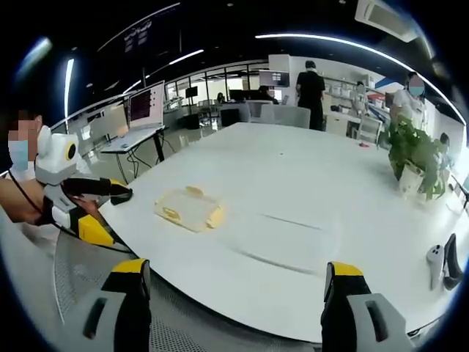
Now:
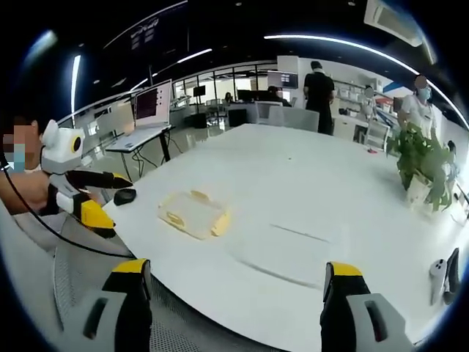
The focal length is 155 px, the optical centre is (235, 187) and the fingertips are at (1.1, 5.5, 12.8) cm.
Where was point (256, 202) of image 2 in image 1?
[250, 195]
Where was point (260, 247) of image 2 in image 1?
[255, 237]
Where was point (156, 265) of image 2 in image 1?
[155, 260]
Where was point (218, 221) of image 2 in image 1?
[212, 214]
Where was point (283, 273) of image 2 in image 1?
[280, 261]
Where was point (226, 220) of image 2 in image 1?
[221, 213]
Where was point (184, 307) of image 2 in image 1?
[183, 299]
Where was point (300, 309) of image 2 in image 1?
[300, 296]
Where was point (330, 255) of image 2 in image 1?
[325, 243]
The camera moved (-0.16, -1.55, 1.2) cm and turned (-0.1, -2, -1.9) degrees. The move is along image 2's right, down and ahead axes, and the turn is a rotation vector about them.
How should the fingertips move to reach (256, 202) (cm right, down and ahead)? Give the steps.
In image 1: (250, 195)
Lens distortion: small
With the camera's turn undone = (250, 195) rotated by (0.1, 2, 1.9) degrees = (255, 195)
Shift in y = 195 - 202 = -7 px, too small to triangulate
Depth ≈ 39.1 cm
Right of the camera ≈ 5.6 cm
Down from the camera ≈ 3.9 cm
From the fingertips = (right, down, depth) - fingertips = (5.6, 3.9, 39.1) - (1.1, 5.5, 12.8) = (4.5, -1.6, 26.3) cm
Between the fingers? no
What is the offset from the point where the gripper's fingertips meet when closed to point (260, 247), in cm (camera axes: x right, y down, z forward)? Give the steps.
In image 1: (255, 237)
Lens distortion: small
With the camera's turn undone = (255, 237) rotated by (0.1, 2, 1.9) degrees = (259, 238)
Shift in y = 238 - 247 = -9 px, too small to triangulate
Depth ≈ 28.1 cm
Right of the camera ≈ 4.9 cm
Down from the camera ≈ 11.6 cm
From the fingertips = (right, down, depth) - fingertips = (4.9, 11.6, 28.1) - (1.1, 5.5, 12.8) = (3.8, 6.1, 15.3) cm
Between the fingers? no
